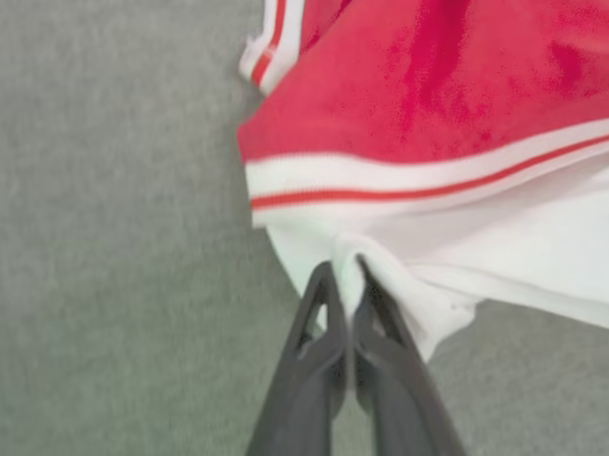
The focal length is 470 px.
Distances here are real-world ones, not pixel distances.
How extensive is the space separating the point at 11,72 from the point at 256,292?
0.357 feet

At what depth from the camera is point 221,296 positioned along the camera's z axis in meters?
0.15

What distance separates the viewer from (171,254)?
14.8 cm

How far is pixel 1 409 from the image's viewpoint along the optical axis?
0.14 meters

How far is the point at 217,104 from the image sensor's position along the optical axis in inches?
6.35

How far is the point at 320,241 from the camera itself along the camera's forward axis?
0.14 m

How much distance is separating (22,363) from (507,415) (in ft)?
0.48

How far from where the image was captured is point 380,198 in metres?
0.14

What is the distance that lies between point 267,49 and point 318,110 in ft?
0.11

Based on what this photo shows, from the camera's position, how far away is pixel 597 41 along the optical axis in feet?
0.54

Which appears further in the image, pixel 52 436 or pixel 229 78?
pixel 229 78

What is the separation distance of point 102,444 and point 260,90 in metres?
0.12

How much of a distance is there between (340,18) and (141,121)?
2.91 inches

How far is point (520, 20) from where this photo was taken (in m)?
0.16

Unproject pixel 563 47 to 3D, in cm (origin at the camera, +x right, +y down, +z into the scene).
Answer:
(9.6, -6.7, 16.1)

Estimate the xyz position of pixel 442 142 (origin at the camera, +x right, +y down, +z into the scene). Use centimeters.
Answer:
(4.6, -2.9, 15.1)

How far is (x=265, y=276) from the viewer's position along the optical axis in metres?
0.15

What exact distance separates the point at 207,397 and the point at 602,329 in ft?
0.44

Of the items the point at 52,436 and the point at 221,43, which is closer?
the point at 52,436

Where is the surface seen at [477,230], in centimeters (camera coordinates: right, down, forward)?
(5.5, 0.0, 14.7)
